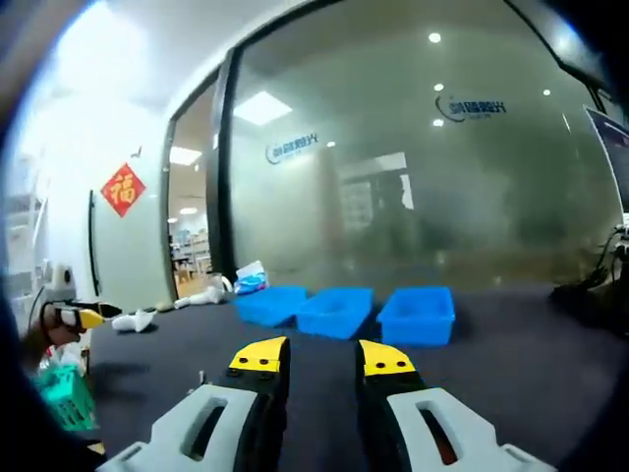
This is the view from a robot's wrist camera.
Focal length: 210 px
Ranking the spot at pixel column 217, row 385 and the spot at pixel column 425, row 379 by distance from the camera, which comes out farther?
The spot at pixel column 425, row 379.
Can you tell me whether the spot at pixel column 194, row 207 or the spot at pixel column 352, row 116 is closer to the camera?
The spot at pixel column 352, row 116.
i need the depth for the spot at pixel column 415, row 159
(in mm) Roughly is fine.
512 mm.
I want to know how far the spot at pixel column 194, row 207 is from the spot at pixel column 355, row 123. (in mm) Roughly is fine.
1270 mm.
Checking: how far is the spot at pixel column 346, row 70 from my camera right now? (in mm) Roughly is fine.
563 mm.
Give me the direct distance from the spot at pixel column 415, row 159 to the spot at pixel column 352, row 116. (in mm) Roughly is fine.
251 mm.
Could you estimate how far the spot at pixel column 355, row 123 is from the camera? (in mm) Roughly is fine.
582 mm.
